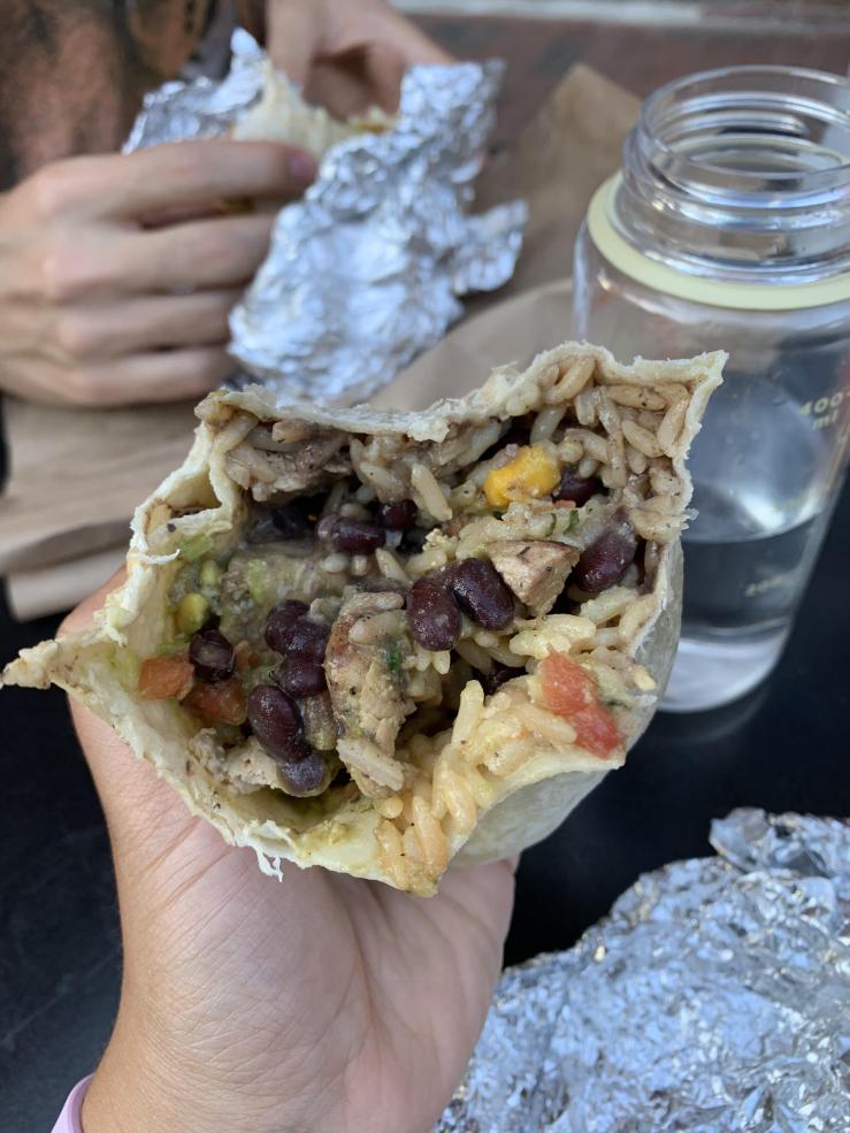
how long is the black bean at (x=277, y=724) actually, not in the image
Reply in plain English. Roughly 1.4 cm at its longest.
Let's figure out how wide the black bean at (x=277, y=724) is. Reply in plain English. roughly 0.8 cm
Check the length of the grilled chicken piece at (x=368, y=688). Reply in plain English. I'd put the grilled chicken piece at (x=368, y=688) at 3.3 cm.
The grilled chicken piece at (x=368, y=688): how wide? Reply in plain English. Close to 1.2 cm.
